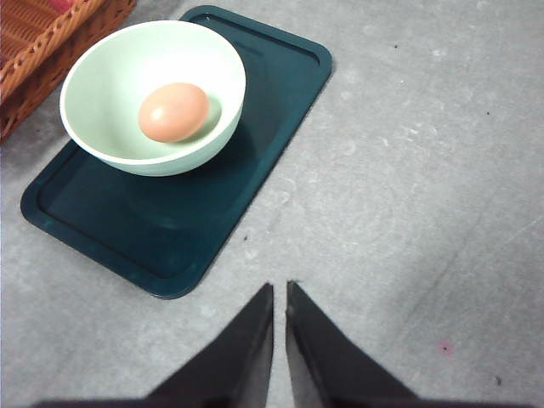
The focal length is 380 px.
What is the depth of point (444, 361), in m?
0.256
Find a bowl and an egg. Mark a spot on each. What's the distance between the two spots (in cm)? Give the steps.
Bowl: at (110, 93), depth ≈ 31.2 cm
Egg: at (173, 111), depth ≈ 29.0 cm
Gap across the image ≈ 6.0 cm
Depth gap = 31.2 - 29.0 = 2.2 cm
Straight-line distance = √(gap across the image² + depth gap²) = √(6.0² + 2.2²) = 6.4 cm
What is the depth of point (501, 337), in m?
0.261
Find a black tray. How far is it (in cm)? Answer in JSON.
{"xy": [246, 135], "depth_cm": 33.1}
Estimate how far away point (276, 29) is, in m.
0.376
